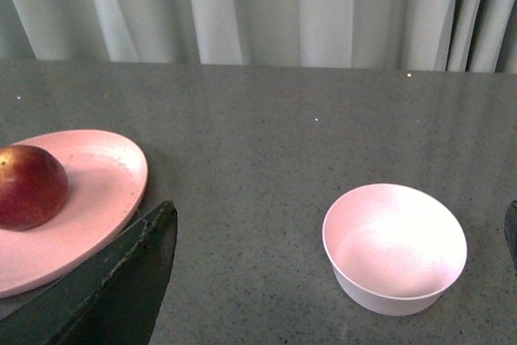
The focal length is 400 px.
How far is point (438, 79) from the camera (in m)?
0.682
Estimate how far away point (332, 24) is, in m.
0.668
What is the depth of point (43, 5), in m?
0.706
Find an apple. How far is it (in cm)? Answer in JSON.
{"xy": [27, 177], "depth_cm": 37.5}
